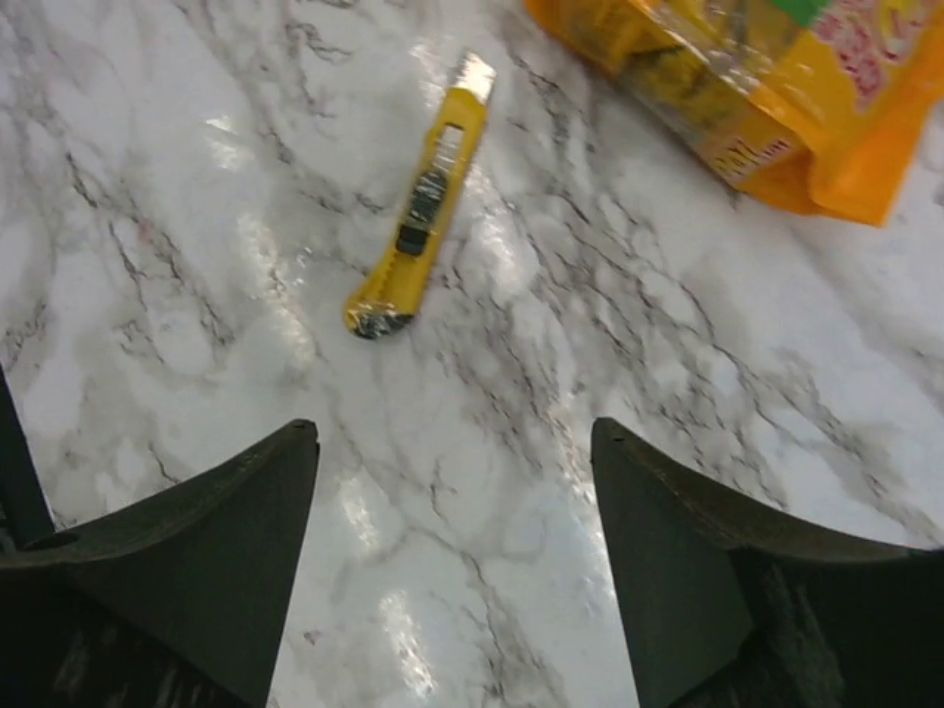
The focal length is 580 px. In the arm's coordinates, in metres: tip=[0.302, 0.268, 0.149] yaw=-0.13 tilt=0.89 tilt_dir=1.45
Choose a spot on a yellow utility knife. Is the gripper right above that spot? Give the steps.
Yellow utility knife: at (381, 306)
Where the gripper would land: (465, 400)
Gap right in the image ≈ -0.040 m
Gap up in the image ≈ 0.046 m
Image right, in the arm's axes = (cos(yaw), sin(yaw)) = (cos(-0.13), sin(-0.13)) = (0.992, -0.130)
Image up, in the arm's axes = (-sin(yaw), cos(yaw)) = (0.130, 0.992)
Move = gap right × image right + gap up × image up = -0.040 × (0.992, -0.130) + 0.046 × (0.130, 0.992) = (-0.034, 0.051) m
Target = tip + move = (0.302, 0.268) + (-0.034, 0.051) = (0.268, 0.319) m
Length of the move = √((-0.034)² + 0.051²) = 0.061 m
Lined up (within 0.02 m)? 0.061 ≥ 0.02, so no
